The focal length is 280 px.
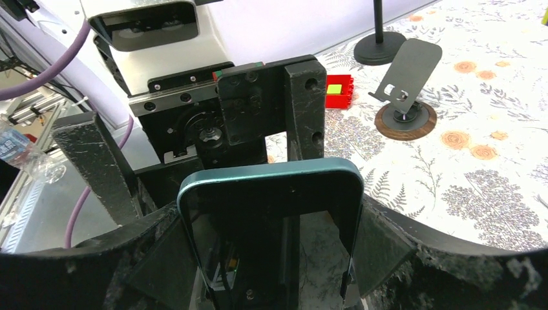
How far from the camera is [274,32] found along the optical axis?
2.357ft

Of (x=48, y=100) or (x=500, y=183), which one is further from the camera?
(x=48, y=100)

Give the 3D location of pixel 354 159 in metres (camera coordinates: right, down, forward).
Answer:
(0.124, 0.002, 0.446)

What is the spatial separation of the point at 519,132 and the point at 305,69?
0.400 metres

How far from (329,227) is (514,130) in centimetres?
42.6

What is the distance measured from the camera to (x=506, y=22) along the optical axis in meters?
0.546

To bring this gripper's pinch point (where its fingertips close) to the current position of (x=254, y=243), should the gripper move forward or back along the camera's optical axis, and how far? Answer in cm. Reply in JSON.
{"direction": "back", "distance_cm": 3.6}

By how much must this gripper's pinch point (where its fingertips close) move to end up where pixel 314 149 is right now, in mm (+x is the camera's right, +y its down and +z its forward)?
(23, -23, 17)

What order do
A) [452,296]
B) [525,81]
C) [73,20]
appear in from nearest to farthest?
[452,296] → [73,20] → [525,81]

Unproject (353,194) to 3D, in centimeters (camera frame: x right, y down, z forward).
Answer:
(2.9, 1.4, 10.5)

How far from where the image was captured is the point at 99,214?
0.550 meters

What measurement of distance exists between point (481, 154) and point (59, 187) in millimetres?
852

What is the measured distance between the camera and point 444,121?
439mm

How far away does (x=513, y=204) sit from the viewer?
0.330m

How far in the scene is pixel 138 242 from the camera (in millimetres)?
77

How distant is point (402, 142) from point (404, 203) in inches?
4.35

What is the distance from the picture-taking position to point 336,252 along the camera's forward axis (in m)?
0.118

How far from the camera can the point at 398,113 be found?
0.461 meters

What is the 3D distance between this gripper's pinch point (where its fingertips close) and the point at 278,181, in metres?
0.052

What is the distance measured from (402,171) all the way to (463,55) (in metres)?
0.300

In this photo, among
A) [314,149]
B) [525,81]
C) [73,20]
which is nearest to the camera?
[314,149]

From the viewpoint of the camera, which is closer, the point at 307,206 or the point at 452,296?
the point at 452,296

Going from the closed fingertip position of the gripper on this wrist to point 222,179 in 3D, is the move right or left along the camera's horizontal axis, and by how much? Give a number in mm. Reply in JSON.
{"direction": "left", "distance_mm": 18}

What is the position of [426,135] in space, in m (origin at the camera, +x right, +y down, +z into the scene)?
(0.233, -0.035, 0.431)

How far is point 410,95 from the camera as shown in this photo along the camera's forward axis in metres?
0.395

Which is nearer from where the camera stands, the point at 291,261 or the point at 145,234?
the point at 145,234

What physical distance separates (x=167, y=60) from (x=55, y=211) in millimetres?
646
